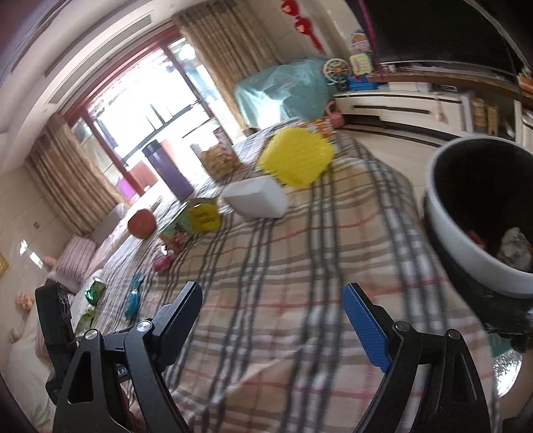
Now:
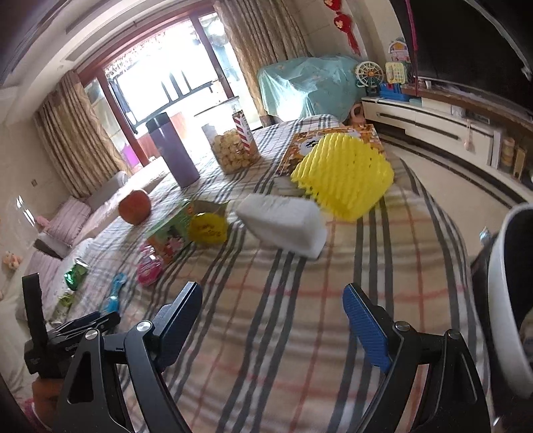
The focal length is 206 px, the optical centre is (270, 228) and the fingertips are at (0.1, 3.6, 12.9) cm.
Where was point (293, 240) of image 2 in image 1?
[264, 206]
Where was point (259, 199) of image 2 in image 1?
[235, 185]
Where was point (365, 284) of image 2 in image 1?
[317, 222]
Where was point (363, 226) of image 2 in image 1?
[315, 189]
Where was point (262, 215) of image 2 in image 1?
[238, 193]
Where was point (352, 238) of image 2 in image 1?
[307, 198]
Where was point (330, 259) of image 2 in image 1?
[291, 214]
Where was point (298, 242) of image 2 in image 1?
[268, 207]
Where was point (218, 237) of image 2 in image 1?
[213, 222]
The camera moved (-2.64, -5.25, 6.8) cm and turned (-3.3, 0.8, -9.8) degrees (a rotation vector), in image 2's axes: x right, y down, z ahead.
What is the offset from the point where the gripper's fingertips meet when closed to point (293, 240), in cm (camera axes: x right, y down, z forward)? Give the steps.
In image 1: (264, 206)
Lens distortion: small
Without the rotation = (264, 206) rotated by (3.3, -0.8, 9.8) degrees = (266, 193)
Parallax in y = 193 - 240 = -47 px
Pixels from centre = 193 - 228 = -35 px
Depth = (focal length · move down - pixels from centre · move ahead) / parallax = (206 · (-5.25) - (-35) · 6.8) / (-47) = (-1081.5 - (-238)) / (-47) = -843.5 / (-47) = 17.9 cm
Right of the camera = (x - centre x) · depth / focal length = (293 - 270) · 17.9 / 206 = 2.0 cm
Down from the camera = (y - centre y) · depth / focal length = (240 - 228) · 17.9 / 206 = 1.0 cm
From the fingertips = (right, down, depth) - fingertips = (2.0, 1.0, 17.9) - (0.1, 3.6, 12.9) = (1.9, -2.6, 5.0) cm
If I closed now, would that point be between the fingertips? no
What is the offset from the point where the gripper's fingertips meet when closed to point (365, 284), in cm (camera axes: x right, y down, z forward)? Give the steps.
In image 1: (317, 222)
Lens distortion: too large to triangulate
Estimated depth ≈ 14.0 cm
Right of the camera ≈ 7.2 cm
Down from the camera ≈ 4.2 cm
From the fingertips = (right, down, depth) - fingertips = (7.2, 4.2, 14.0) - (0.1, 3.6, 12.9) = (7.1, 0.6, 1.1) cm
If I closed now, would that point be between the fingertips? no
